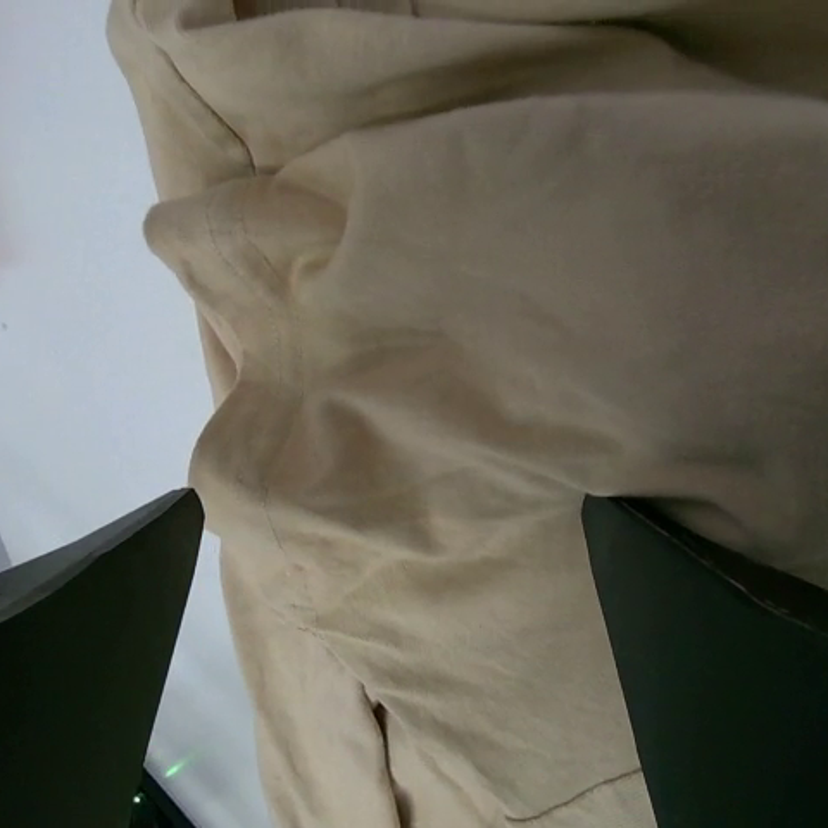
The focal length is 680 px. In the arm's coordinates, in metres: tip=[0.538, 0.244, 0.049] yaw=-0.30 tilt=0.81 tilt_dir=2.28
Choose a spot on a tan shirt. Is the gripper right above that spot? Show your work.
Tan shirt: at (511, 266)
Going straight down, the gripper lands at: (431, 476)
Offset right in the picture ≈ 0.014 m
Offset up in the picture ≈ 0.052 m
Picture right, in the arm's axes = (cos(yaw), sin(yaw)) = (cos(-0.30), sin(-0.30)) = (0.955, -0.296)
Picture up, in the arm's axes = (-sin(yaw), cos(yaw)) = (0.296, 0.955)
Move = offset right × picture right + offset up × picture up = 0.014 × (0.955, -0.296) + 0.052 × (0.296, 0.955) = (0.029, 0.046) m
Target = tip + move = (0.538, 0.244) + (0.029, 0.046) = (0.567, 0.290) m
Distance to move = √(0.029² + 0.046²) = 0.054 m
Lined up (within 0.02 m)? 0.054 ≥ 0.02, so no
